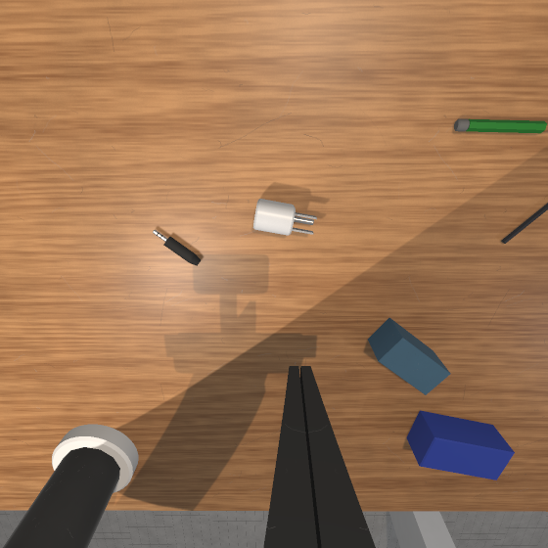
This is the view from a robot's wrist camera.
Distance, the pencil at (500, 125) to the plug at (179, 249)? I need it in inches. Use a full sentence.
In the real scene, the pencil at (500, 125) and the plug at (179, 249) are separated by 10.9 in, point to point.
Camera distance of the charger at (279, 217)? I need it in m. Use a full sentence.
The camera sees the charger at (279, 217) at a depth of 0.266 m.
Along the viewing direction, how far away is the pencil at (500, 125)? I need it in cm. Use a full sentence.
The camera sees the pencil at (500, 125) at a depth of 26.3 cm.
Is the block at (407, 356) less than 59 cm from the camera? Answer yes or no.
yes
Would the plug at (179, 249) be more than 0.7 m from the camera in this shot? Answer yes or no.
no
